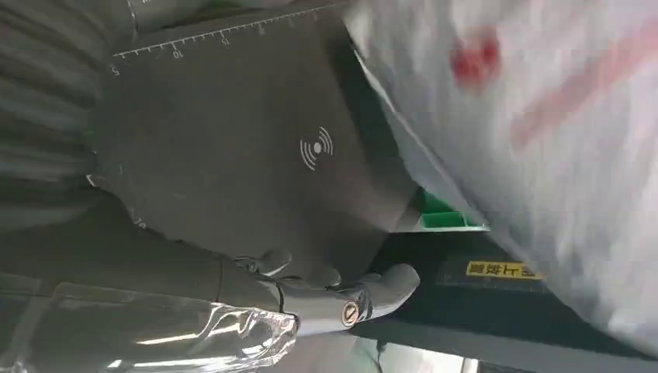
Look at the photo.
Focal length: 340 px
distance from camera to the plate at 256,162?
[1] 45.1 cm
[2] 20.2 cm
[3] 30.2 cm
[3] 30.2 cm
Can you tell if pixel 317,76 is more than 20 cm away from the camera?
[1] Yes
[2] No
[1] Yes
Tell me the distance from the camera to pixel 223,214.
[1] 38.9 cm
[2] 81.5 cm
[3] 56.3 cm
[4] 26.9 cm
[4] 26.9 cm
please estimate depth for pixel 329,19
[1] 41.3 cm
[2] 85.4 cm
[1] 41.3 cm
Camera distance of pixel 161,115?
[1] 23.8 cm
[2] 94.3 cm
[3] 187.6 cm
[4] 47.4 cm
[1] 23.8 cm
